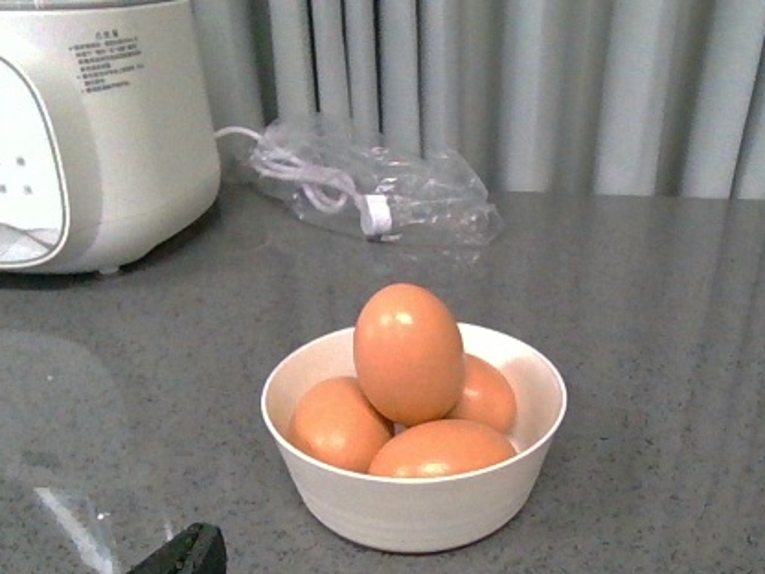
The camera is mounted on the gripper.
depth to the egg @ 409,352: 264mm.
the white bowl @ 434,514 z-depth: 252mm.
grip width for the egg @ 409,352: 40mm.
